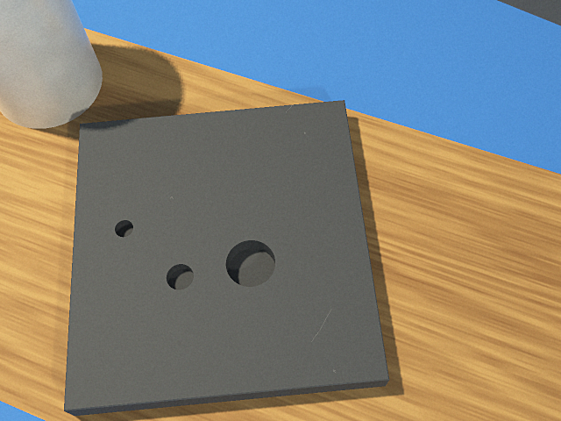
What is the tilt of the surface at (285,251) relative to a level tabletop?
0 deg

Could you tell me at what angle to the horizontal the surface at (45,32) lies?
90 deg

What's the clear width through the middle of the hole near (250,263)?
2.5 centimetres

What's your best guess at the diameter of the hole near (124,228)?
0.9 centimetres

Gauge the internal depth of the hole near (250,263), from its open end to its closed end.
1.1 centimetres

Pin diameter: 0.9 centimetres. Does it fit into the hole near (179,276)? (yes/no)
yes

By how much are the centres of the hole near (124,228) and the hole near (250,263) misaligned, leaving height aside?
6.8 centimetres

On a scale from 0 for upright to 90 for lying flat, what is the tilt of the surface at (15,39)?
0 deg

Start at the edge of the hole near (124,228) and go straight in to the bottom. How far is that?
0.7 centimetres

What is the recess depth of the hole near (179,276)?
0.7 centimetres

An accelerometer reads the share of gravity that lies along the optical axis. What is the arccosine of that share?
26 deg

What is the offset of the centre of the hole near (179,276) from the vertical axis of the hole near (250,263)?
3.5 centimetres

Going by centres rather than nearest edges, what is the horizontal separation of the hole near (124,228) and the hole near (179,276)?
4.0 centimetres

